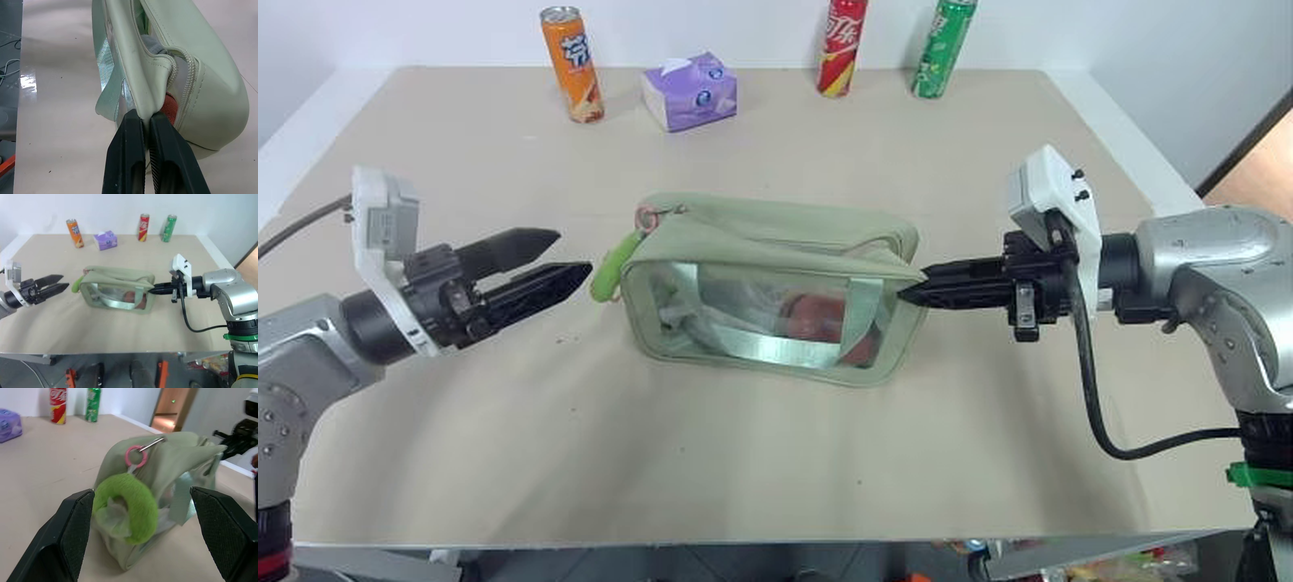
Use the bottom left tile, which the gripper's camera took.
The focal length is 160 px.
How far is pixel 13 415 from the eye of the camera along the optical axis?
1.308ft

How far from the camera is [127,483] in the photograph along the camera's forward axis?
0.154m

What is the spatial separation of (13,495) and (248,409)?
1.492 ft

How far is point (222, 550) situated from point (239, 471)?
2.510 feet

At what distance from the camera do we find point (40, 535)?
61mm

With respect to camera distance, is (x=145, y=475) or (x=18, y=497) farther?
(x=18, y=497)

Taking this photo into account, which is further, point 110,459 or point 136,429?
point 136,429

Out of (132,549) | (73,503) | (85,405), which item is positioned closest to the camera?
(73,503)

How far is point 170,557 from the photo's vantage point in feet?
0.803

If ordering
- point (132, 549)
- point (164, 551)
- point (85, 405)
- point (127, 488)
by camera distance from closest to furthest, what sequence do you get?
point (127, 488)
point (132, 549)
point (164, 551)
point (85, 405)

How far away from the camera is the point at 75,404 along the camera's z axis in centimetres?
68.4

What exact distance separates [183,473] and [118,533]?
0.093 m

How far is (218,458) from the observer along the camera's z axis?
20.6 centimetres

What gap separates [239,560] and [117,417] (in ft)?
3.049

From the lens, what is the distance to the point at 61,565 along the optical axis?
0.061 meters

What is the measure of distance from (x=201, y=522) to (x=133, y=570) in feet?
0.520

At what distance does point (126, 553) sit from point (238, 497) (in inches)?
17.21

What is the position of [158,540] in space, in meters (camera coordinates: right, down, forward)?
(0.049, 0.092, 0.266)

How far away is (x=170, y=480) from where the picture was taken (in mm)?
159

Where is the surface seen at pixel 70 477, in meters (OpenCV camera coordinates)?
(-0.128, -0.019, 0.342)

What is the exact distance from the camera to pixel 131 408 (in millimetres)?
1016

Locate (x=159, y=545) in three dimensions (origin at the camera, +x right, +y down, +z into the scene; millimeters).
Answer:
(49, 98, 259)

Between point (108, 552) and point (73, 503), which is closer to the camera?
point (73, 503)
